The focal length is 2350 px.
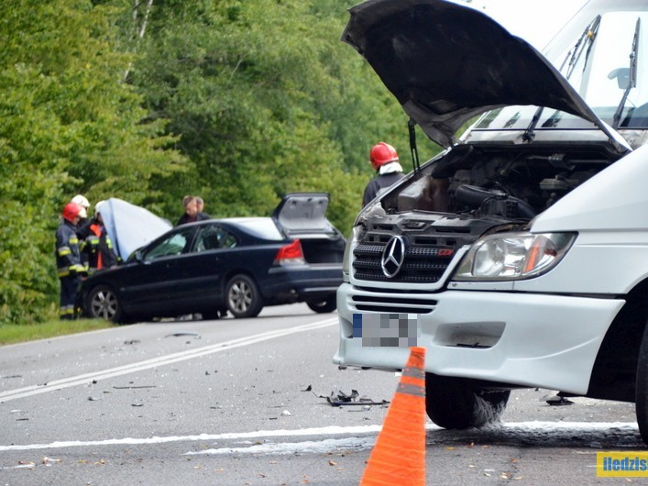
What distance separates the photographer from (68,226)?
3580cm

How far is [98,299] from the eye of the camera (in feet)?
115

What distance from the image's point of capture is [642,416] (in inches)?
429

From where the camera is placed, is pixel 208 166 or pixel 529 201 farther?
pixel 208 166

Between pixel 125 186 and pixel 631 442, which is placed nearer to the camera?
pixel 631 442

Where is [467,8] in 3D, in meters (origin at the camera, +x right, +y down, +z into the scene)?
(0.74, -1.20, 12.02)

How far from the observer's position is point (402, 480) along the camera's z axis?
862cm

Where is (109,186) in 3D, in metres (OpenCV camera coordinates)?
(-4.30, -1.13, 47.12)

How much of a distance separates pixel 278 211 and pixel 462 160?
21433 mm

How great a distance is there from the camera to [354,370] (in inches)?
765

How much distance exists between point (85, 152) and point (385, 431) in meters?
34.0

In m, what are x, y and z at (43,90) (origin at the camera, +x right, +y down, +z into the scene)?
(-4.13, -2.25, 34.65)

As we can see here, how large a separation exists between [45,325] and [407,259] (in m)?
21.7

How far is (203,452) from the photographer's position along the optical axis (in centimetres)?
1219

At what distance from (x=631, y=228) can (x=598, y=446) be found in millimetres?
1454

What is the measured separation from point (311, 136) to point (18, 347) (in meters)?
43.5

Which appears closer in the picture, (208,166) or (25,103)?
(25,103)

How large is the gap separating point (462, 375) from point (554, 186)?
48.5 inches

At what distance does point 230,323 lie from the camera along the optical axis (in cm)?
3206

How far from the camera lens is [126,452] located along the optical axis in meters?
12.3

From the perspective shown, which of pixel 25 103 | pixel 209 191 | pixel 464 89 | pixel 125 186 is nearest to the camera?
pixel 464 89

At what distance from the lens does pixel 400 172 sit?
2248 cm

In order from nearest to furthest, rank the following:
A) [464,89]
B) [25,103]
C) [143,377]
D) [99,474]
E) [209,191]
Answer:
[99,474], [464,89], [143,377], [25,103], [209,191]
